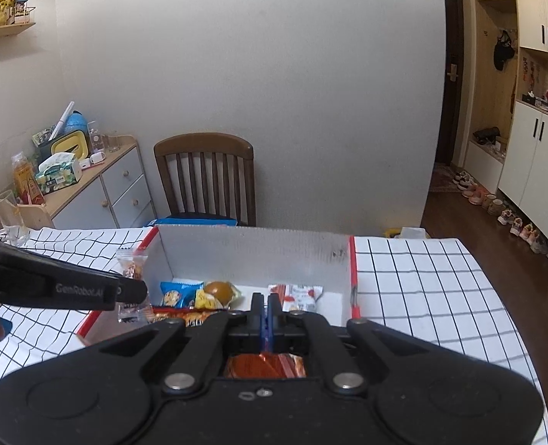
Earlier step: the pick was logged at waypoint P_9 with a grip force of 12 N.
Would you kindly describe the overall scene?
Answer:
A dark robotic gripper reaches over a table covered with a white cloth with dark grid lines, where an open white box with red edges holds several packaged items. A brown chair stands behind the table against a plain pale wall, with a cluttered cabinet to the left. On the right, an entryway has white cabinets and a row of shoes on the floor.
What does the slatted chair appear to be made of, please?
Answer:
Wood.
Where along the depth axis is the spot at 351,195, counting from the camera, in millimeters? Answer in a sentence.
Answer:
From the lens, the spot at 351,195 is about 1189 mm away.
What's the depth of the box at 249,247 in this frame, in millimeters? Answer in a sentence.
Answer:
The estimated depth of the box at 249,247 from the camera is 381 mm.
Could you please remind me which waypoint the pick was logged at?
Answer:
P_9.
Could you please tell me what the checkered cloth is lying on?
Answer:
On the table.
So is the sideboard at 91,190 further from the camera than 1500 mm, would you say? Reply YES or NO.
Answer:
NO
The spot at 86,123 or the spot at 365,286: which one is nearer the camera? Answer in a sentence.
Answer:
In this photo, of the spot at 86,123 and the spot at 365,286, the one closer to the camera is the spot at 365,286.
